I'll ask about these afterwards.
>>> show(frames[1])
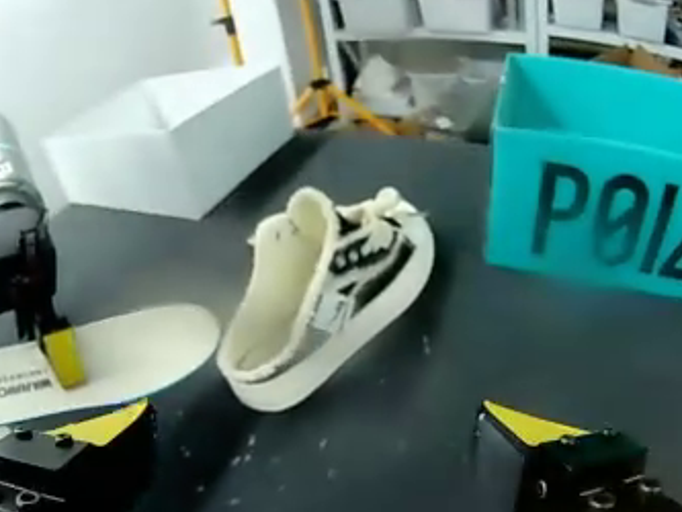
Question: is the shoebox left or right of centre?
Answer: Left

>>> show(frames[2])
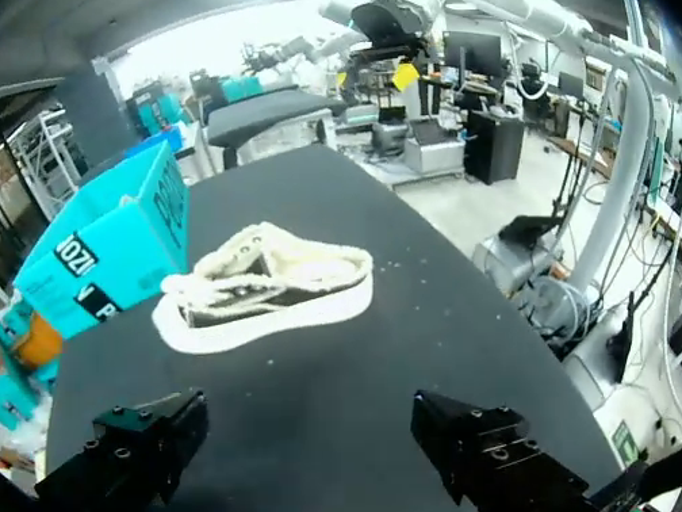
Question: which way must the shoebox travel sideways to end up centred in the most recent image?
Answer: Right

